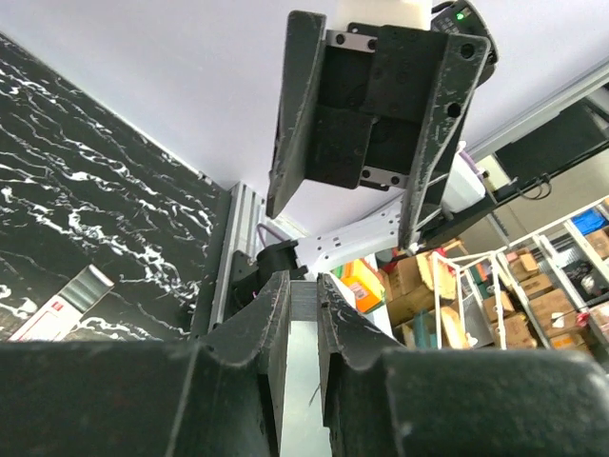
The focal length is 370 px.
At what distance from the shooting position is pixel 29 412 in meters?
0.030

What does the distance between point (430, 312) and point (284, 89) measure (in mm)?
2571

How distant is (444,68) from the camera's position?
7.63 inches

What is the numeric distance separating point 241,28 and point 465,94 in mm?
557

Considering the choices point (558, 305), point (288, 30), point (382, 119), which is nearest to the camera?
point (288, 30)

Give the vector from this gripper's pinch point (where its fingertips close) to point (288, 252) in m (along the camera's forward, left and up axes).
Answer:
(0.439, 0.025, -0.014)

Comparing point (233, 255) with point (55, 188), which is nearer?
point (55, 188)

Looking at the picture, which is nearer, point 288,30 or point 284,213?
point 288,30

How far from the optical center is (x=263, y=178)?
0.879 m

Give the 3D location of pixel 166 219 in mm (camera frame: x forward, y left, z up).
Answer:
(632, 237, 21)

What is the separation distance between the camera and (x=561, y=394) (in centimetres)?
3.1

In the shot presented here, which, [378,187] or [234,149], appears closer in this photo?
[378,187]

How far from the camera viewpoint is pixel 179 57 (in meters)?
0.658

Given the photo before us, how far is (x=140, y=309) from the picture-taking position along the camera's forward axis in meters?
0.506

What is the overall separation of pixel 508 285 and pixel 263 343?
385.1 centimetres

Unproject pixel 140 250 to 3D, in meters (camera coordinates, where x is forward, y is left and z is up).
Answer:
(0.556, 0.249, -0.028)

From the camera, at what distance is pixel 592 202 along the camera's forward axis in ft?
10.940

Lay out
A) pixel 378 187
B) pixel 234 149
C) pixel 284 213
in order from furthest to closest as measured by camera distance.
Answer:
pixel 284 213
pixel 234 149
pixel 378 187

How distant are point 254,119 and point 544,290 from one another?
11.372ft

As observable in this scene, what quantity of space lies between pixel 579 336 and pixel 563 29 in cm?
314.6

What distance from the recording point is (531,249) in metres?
3.504

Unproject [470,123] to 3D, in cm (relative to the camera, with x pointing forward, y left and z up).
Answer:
(78.5, -35.1, 23.1)

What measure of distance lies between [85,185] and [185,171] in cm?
22.1

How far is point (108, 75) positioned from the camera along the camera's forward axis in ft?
2.176

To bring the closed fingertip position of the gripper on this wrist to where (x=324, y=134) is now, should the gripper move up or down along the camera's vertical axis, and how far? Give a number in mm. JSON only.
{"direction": "up", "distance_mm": 82}

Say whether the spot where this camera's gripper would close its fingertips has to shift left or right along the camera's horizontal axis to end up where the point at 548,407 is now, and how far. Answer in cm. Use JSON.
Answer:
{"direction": "right", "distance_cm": 2.2}

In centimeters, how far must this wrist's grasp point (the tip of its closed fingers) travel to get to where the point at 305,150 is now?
10.4
